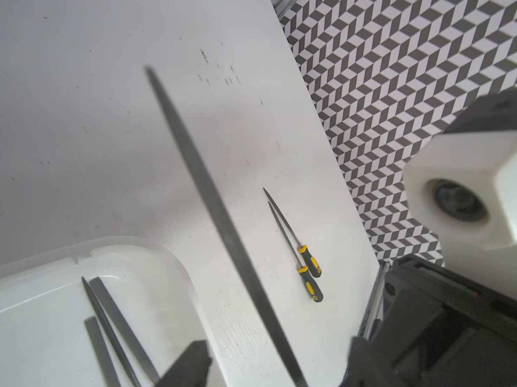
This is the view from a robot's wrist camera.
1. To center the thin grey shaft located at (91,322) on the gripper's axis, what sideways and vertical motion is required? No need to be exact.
left 0.14 m, then down 0.08 m
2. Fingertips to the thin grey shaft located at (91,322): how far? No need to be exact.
0.18 m
